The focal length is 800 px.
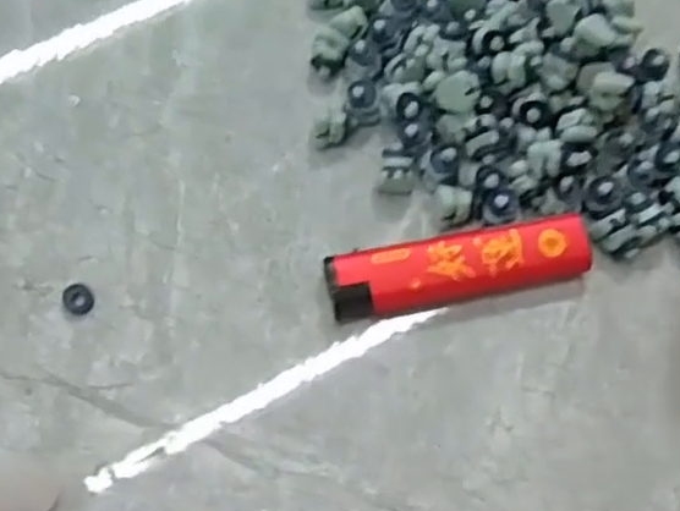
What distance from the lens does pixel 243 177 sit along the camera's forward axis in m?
0.252

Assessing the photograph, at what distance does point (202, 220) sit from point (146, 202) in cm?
1.9

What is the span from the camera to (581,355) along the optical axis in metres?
0.238

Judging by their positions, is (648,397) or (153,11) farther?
(153,11)

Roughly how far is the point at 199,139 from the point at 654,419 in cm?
16.1

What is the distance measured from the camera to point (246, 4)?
27.3 cm

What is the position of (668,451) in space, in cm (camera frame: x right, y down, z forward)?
(9.4, 5.6, 23.1)

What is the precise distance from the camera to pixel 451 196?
0.796 ft

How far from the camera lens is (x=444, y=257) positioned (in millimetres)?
235

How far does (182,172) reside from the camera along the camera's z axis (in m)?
0.251

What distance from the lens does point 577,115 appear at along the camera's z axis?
0.246 metres

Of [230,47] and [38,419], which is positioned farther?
[230,47]

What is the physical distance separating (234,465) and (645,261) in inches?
5.42

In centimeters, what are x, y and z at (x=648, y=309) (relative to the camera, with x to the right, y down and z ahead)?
(9.3, 1.7, 24.5)

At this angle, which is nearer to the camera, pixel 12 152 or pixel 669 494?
pixel 669 494

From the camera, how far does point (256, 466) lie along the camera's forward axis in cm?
22.2

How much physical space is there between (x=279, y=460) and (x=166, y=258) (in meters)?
0.069

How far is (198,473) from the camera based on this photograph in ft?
0.720

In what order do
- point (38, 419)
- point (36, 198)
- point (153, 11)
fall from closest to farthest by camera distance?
point (38, 419) → point (36, 198) → point (153, 11)

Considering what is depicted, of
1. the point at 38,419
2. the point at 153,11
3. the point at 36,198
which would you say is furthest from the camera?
the point at 153,11

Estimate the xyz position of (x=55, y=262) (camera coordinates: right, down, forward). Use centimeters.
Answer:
(-8.6, 0.2, 23.9)

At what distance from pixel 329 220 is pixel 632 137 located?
96mm
